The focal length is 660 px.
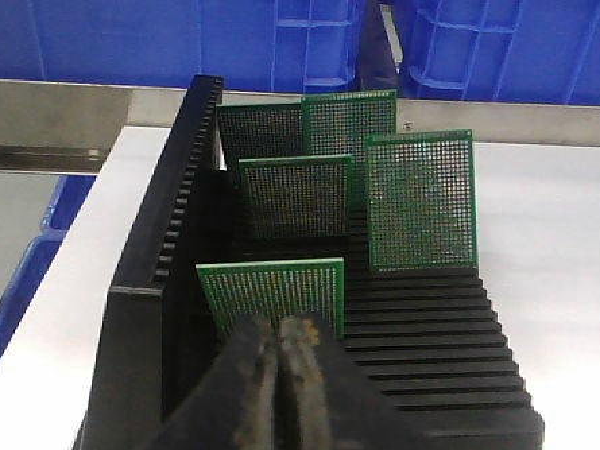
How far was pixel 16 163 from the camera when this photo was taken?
62.0 centimetres

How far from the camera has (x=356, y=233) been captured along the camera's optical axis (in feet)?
1.340

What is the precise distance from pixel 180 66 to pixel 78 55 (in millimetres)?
87

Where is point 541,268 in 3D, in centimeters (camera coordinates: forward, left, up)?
(44.3, -15.8, -2.9)

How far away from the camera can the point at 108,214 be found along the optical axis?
46.1 centimetres

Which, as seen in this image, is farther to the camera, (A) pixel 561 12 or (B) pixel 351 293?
(A) pixel 561 12

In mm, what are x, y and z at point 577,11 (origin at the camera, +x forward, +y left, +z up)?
(555, -229, 177)

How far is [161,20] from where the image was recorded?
1.802 ft

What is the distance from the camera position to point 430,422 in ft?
0.919

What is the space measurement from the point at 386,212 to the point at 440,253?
0.039 metres

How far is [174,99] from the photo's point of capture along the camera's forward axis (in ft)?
1.915

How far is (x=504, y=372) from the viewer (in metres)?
0.307

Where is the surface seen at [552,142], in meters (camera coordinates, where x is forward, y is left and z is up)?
(0.623, -0.233, 0.077)

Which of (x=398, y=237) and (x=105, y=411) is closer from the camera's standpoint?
(x=105, y=411)

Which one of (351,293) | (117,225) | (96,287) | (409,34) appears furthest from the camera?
(409,34)

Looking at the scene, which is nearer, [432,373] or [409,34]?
[432,373]

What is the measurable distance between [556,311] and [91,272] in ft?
0.925

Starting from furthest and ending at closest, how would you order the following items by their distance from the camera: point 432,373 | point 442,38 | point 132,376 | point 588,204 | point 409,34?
point 409,34 → point 442,38 → point 588,204 → point 432,373 → point 132,376

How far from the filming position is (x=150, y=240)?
0.902ft

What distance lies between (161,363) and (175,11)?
1.222 feet

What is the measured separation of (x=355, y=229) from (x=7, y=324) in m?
0.629

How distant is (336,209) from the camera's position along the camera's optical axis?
0.385 m

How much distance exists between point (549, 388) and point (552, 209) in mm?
201
